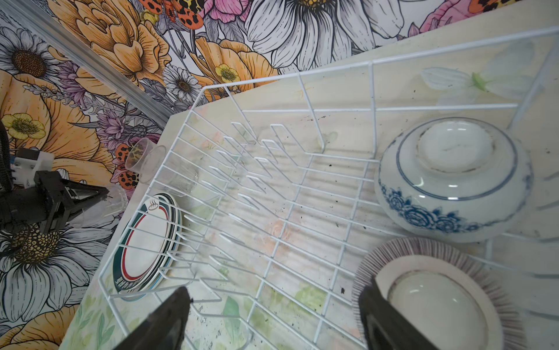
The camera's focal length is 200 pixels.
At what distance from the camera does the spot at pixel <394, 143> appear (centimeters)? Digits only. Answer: 19.5
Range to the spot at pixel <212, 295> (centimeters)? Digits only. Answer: 31.1
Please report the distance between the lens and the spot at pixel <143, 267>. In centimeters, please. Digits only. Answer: 38.3
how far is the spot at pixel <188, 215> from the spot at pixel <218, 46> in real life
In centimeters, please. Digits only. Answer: 35.6
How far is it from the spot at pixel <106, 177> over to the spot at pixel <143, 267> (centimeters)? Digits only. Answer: 37.4
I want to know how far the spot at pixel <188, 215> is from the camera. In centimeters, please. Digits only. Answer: 41.8
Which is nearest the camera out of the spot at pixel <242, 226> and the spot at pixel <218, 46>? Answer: spot at pixel <242, 226>
